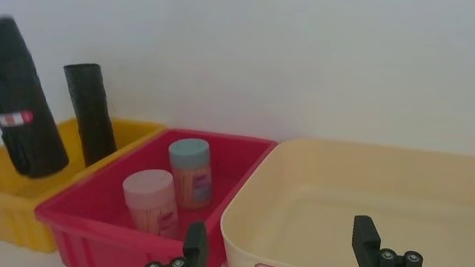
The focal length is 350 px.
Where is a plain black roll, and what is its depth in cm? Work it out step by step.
Pixel: (91, 112)
Edges: (76, 116), (107, 109)
Size in pixels = √((107 - 76)² + (116 - 109)²) = 32 px
Real size ≈ 4.1 cm
Depth = focal length · real size / size in pixels = 350 · 4.1 / 32 = 44.8 cm
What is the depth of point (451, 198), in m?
0.437
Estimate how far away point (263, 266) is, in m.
0.253
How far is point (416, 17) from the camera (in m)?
0.386
